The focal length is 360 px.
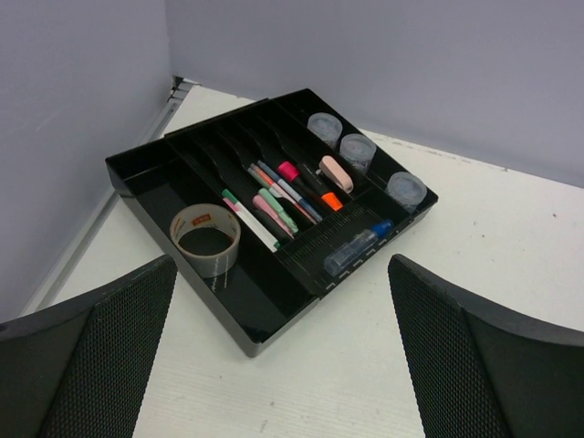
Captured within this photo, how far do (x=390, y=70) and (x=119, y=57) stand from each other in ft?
1.46

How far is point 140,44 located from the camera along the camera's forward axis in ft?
1.81

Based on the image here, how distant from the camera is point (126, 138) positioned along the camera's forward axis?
0.57 meters

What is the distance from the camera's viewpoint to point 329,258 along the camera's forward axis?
1.524 feet

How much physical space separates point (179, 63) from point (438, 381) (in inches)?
29.24

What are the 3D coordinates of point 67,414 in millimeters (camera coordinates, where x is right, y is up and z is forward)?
(-52, -44, 79)

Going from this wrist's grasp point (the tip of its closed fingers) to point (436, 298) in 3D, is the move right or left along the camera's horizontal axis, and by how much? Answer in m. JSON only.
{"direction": "right", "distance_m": 0.049}

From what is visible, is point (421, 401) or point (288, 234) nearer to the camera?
point (421, 401)

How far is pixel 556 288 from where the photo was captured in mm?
547

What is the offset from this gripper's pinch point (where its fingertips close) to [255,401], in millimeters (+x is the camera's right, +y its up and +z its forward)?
(-35, -164, 222)

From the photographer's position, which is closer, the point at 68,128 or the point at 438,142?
the point at 68,128

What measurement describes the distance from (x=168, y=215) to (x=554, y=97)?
690 millimetres

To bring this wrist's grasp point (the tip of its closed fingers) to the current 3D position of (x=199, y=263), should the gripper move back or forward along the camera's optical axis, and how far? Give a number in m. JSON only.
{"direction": "forward", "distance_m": 0.267}

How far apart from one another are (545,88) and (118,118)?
72.1 centimetres

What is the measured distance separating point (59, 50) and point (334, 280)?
398mm

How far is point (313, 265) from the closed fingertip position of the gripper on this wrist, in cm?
33.6

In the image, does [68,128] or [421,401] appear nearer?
[421,401]

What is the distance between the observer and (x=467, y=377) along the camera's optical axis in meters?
0.09

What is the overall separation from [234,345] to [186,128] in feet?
1.07

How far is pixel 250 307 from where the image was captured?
0.43m

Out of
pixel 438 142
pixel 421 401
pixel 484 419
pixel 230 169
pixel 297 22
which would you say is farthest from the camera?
pixel 438 142

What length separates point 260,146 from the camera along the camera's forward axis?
0.57 m

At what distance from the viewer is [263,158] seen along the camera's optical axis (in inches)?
22.77

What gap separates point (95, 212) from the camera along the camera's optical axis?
1.606ft

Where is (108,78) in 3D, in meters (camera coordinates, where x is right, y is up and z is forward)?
(-0.261, 0.197, 0.485)

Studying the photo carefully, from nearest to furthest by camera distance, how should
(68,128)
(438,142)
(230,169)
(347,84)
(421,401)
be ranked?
1. (421,401)
2. (68,128)
3. (230,169)
4. (347,84)
5. (438,142)

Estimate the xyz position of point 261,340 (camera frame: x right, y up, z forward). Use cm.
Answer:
(-3.7, -12.2, 36.3)
